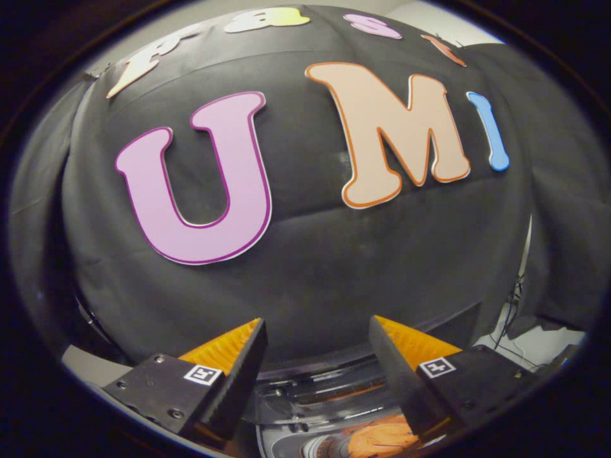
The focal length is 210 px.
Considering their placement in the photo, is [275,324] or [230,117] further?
[275,324]

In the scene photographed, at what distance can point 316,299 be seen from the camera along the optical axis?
336 mm

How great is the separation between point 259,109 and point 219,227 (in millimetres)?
215

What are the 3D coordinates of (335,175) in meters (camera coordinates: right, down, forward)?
(0.043, -0.091, 0.297)

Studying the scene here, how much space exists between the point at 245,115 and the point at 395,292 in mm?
434

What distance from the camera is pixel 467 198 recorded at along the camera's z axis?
33.5cm

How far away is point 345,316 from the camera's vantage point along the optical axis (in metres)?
0.350

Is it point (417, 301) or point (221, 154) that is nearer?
point (221, 154)

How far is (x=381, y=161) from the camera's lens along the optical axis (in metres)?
0.292

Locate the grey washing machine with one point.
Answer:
[314, 397]

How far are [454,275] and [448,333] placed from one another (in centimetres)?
21.6

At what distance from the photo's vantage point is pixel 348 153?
0.291 meters

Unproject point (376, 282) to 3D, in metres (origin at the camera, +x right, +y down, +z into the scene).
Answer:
(0.125, 0.108, 0.342)

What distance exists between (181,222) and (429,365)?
1.143 ft

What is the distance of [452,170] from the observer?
312 millimetres

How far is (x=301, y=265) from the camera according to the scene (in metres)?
0.321

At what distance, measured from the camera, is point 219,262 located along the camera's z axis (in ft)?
1.010
